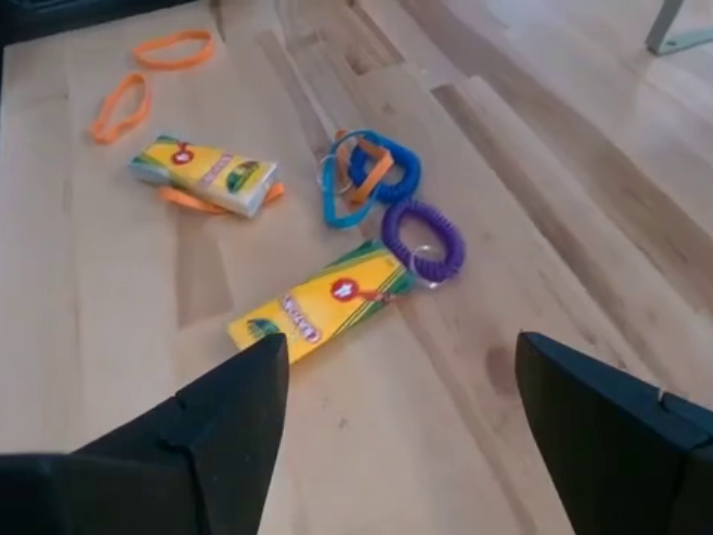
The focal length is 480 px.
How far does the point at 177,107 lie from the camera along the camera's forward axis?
37.3cm

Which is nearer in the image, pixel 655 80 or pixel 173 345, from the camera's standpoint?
pixel 173 345

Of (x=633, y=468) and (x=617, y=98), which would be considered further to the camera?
(x=617, y=98)

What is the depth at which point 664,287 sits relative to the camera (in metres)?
0.258

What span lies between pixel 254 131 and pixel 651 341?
0.286 meters

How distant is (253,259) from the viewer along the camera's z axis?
286mm

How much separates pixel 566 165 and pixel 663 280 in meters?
0.097

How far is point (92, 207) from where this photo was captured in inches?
12.50

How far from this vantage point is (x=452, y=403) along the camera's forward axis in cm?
23.0

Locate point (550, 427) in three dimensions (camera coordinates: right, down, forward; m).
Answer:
(0.037, 0.030, 0.089)

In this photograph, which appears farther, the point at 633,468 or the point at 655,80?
the point at 655,80

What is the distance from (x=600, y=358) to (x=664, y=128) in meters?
0.194

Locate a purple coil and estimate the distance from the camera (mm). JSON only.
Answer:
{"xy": [422, 237], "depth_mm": 286}

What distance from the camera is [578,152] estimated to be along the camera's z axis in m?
0.320

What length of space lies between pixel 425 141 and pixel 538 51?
5.72 inches

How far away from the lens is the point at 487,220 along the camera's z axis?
0.291 metres

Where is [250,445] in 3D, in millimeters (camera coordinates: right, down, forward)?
(-17, 29, 79)

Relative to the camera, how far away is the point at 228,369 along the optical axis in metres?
0.084
